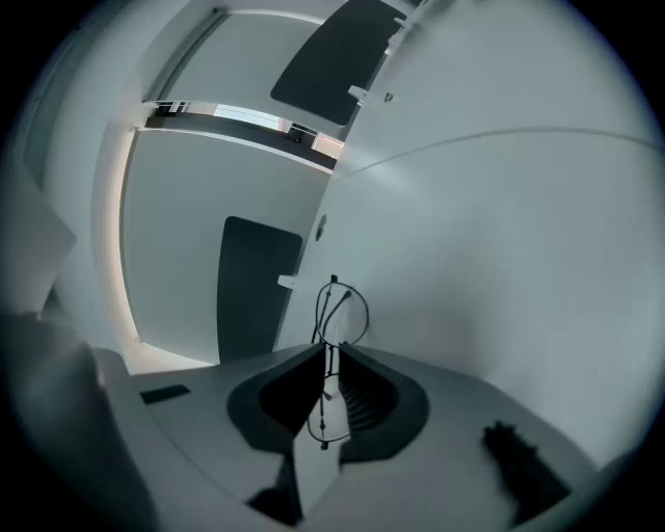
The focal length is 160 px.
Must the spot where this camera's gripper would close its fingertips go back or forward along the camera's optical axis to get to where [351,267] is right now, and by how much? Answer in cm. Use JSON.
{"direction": "forward", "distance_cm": 9.3}

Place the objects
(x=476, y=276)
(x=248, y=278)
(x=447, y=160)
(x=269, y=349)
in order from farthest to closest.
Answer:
(x=269, y=349)
(x=248, y=278)
(x=447, y=160)
(x=476, y=276)

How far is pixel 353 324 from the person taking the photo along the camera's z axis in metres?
0.163

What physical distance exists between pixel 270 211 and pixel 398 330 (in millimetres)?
642

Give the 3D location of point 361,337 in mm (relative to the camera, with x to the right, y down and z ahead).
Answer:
(28, 71, 147)

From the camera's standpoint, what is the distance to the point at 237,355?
0.603 metres

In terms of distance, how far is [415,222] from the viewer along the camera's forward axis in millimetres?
120

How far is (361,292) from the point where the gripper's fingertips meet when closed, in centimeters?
7.5

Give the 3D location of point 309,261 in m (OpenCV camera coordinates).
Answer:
(-0.065, -0.013, 0.418)

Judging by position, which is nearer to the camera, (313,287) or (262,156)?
(313,287)

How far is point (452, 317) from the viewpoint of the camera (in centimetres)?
7.6

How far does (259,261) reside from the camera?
1.555 ft

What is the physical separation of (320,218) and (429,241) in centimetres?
35.6

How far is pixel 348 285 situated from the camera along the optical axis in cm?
19.6

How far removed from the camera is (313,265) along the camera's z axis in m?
0.369

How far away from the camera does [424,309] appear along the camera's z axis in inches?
3.73

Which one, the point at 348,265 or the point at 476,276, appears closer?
the point at 476,276

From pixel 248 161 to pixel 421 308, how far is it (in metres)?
0.724

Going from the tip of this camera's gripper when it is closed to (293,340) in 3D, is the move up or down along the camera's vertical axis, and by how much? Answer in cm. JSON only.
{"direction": "down", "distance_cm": 13.7}

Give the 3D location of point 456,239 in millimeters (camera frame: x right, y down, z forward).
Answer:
(79, -17, 84)

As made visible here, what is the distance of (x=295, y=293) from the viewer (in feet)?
1.559

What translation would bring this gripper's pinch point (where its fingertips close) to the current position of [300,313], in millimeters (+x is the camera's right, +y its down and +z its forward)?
(-71, 60, 257)

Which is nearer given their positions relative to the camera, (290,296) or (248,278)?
(248,278)

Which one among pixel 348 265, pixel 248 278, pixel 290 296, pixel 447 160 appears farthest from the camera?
pixel 290 296

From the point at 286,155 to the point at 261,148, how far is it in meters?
0.108

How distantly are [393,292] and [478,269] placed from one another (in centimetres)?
6.7

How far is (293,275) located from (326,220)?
0.248 metres
